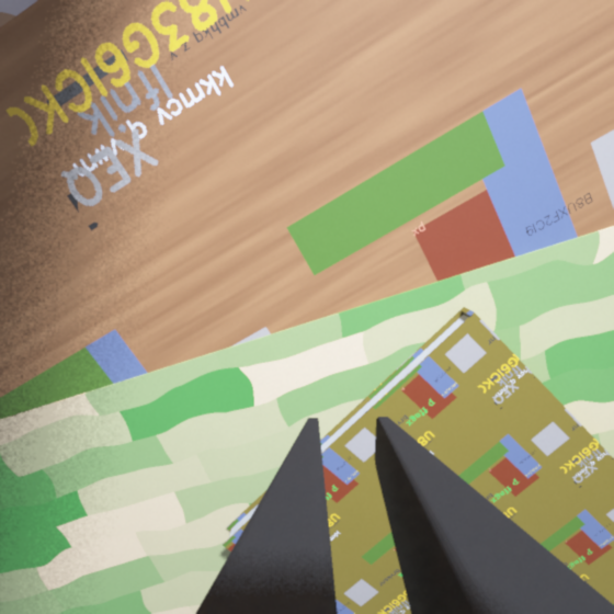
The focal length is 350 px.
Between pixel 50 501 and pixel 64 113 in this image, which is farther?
pixel 50 501

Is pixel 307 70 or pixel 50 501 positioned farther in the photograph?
pixel 50 501

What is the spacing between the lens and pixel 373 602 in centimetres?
17.4

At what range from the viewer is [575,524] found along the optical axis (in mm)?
166

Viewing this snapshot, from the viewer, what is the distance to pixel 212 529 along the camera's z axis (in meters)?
0.174

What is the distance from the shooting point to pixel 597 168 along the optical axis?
140 mm

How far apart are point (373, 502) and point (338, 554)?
3.2cm

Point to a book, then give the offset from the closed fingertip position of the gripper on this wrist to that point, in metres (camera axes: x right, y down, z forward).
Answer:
[481, 444], offset (0.067, 0.028, 0.069)

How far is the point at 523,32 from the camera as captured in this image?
5.05 inches

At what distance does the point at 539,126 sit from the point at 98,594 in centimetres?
29.8

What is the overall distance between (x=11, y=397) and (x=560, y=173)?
0.251 m

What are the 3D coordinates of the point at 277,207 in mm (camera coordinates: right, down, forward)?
(-12, -40, 140)

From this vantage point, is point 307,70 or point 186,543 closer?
point 307,70

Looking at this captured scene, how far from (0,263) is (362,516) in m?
0.190

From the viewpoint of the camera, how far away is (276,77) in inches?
5.11

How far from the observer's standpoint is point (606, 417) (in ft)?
0.540

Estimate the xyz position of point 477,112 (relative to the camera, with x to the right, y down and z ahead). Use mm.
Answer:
(65, -74, 134)

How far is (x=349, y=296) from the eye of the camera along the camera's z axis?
150mm
